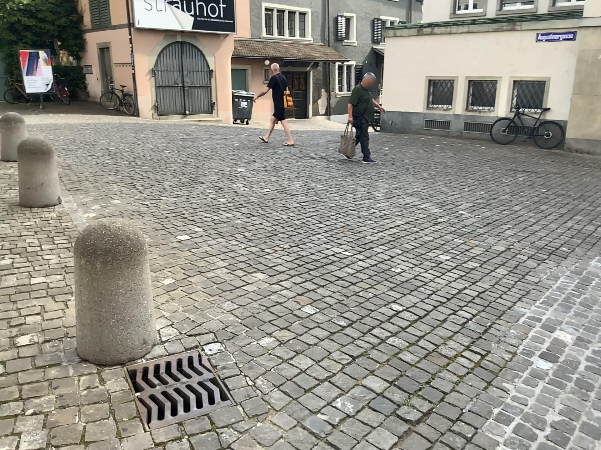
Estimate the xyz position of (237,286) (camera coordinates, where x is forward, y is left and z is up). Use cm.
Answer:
(343, 40, -42)

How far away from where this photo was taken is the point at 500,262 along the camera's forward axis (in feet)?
14.2

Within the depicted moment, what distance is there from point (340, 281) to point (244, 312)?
0.88 metres

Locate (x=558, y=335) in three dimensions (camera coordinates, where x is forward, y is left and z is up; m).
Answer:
(3.13, -1.65, -0.69)

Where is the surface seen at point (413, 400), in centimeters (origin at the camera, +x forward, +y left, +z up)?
(233, -55, -82)

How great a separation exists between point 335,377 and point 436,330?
888 mm

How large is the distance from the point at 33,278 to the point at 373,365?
7.58 ft

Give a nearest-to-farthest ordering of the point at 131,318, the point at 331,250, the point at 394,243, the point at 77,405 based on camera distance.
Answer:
1. the point at 77,405
2. the point at 131,318
3. the point at 331,250
4. the point at 394,243

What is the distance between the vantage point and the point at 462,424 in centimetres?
220

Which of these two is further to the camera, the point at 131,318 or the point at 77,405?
the point at 131,318

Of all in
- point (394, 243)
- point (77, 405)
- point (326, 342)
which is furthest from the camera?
point (394, 243)

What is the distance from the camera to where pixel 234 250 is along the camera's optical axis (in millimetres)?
4105

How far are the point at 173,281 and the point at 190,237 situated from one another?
37.8 inches

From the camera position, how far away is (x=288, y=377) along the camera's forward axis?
2.42m

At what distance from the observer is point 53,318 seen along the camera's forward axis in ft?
9.32

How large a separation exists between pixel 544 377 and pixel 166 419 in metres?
1.93

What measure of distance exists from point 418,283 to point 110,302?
7.36 feet

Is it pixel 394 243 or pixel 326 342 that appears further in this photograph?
pixel 394 243

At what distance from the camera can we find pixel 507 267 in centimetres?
423

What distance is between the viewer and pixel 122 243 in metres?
2.37

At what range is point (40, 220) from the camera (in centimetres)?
465

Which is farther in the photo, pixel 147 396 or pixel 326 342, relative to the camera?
pixel 326 342

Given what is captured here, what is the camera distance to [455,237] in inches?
196
